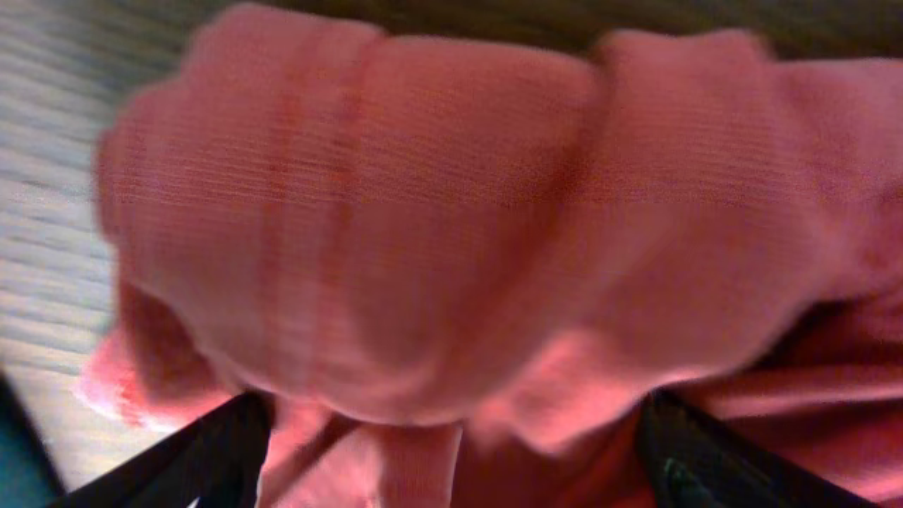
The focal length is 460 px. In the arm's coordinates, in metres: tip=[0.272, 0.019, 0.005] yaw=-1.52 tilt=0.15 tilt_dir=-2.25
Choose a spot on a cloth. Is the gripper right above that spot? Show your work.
Cloth: pixel (459, 237)
Spot straight below the gripper: (451, 416)
Gap right in the picture ≈ -0.001 m
Gap up in the picture ≈ 0.049 m
Picture right, in the arm's axes = (cos(yaw), sin(yaw)) = (cos(-1.52), sin(-1.52)) = (0.051, -0.999)
Picture up, in the arm's axes = (-sin(yaw), cos(yaw)) = (0.999, 0.051)
Move = gap right × picture right + gap up × picture up = -0.001 × (0.051, -0.999) + 0.049 × (0.999, 0.051) = (0.049, 0.003) m
New position = tip + move = (0.272, 0.019) + (0.049, 0.003) = (0.321, 0.022) m
Length of the move = √(0.049² + 0.003²) = 0.049 m
Lined up (within 0.02 m)? 0.049 ≥ 0.02, so no
